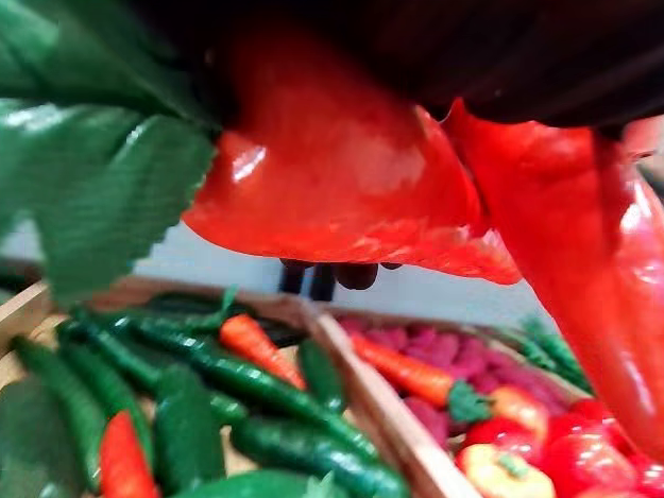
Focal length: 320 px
A straight line from the surface at [276, 211] to the carrot located at [260, 349] would be 371 mm long.
The direct distance between the surface at [362, 410] and the surface at [365, 137] works out to 350 mm.
The distance from the surface at [346, 253] to the surface at [506, 19] is 56 mm.
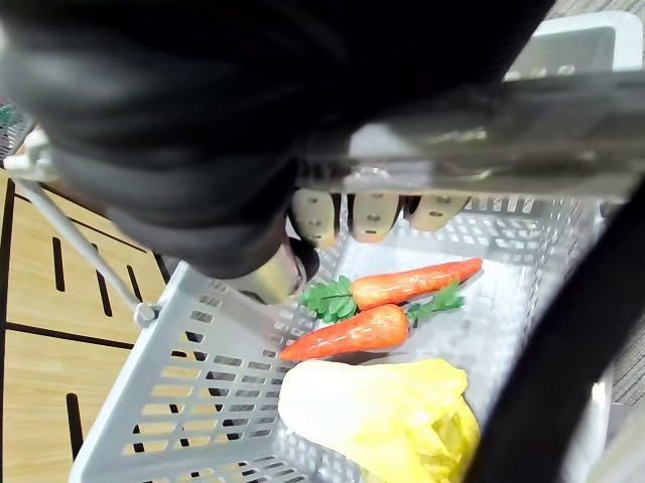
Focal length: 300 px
A straight line from the basket located at [180, 401] to the surface at [509, 232] would be 313 mm long.
The direct distance between the surface at [113, 148] and the surface at [144, 382] works out to 205 mm.
The distance from the surface at [27, 38] to the surface at [158, 191] is 26 mm.
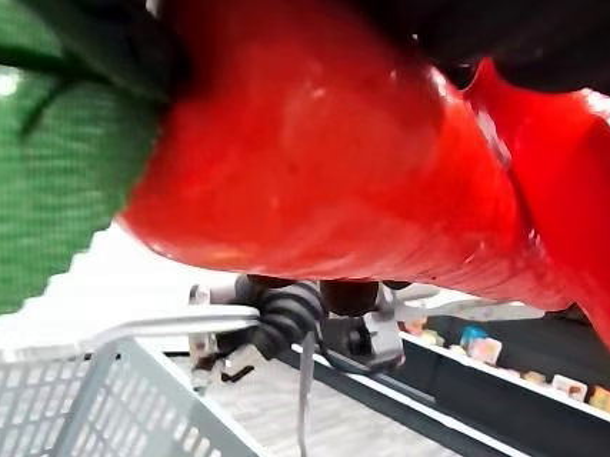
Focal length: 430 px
A straight line from the carrot located at [329, 149] to the surface at [205, 444] would be 265 mm long.
The direct distance between the surface at [406, 259] and the surface at [336, 57] works out to 43 mm.
The distance from the surface at [187, 30] to the surface at [29, 294] is 36 mm.
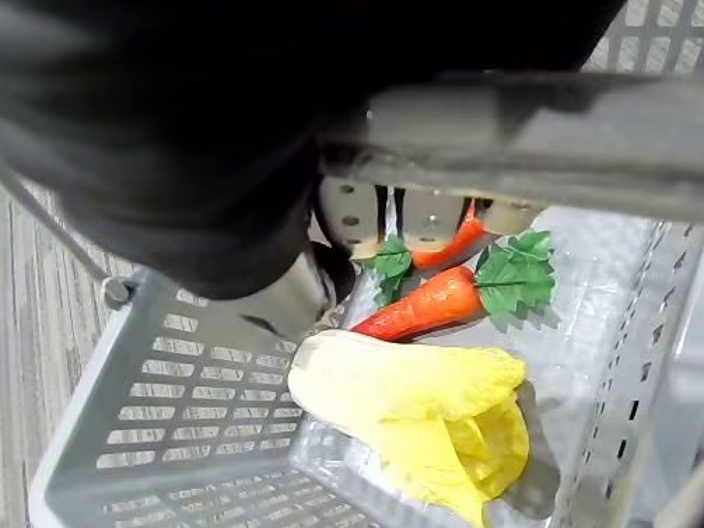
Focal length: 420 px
A straight line from the surface at [133, 324] to the surface at [151, 439] would be 90 mm long.
The direct distance between the surface at [581, 271] and the surface at [529, 510] works out to 174 mm.
The distance from the surface at [284, 461] to the surface at [389, 143] is 364 mm.
